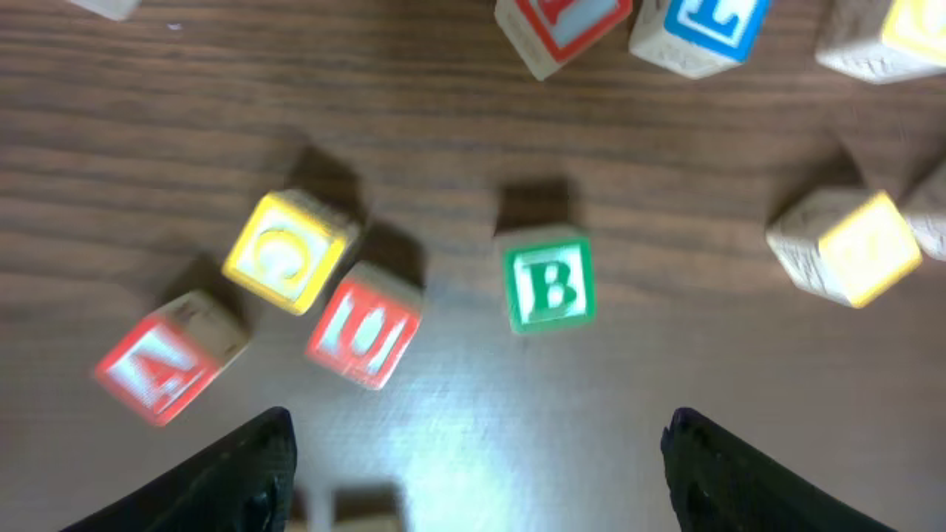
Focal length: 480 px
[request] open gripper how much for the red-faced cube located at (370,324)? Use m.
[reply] approximately 0.029 metres
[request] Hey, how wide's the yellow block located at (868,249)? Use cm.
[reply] approximately 2.9 centimetres
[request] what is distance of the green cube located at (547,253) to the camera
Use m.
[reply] approximately 0.160 metres
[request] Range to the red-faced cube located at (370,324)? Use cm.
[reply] approximately 16.1 centimetres
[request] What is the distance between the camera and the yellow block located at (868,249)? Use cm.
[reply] approximately 16.7 centimetres
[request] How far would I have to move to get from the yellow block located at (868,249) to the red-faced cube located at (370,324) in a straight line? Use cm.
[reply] approximately 17.5 centimetres
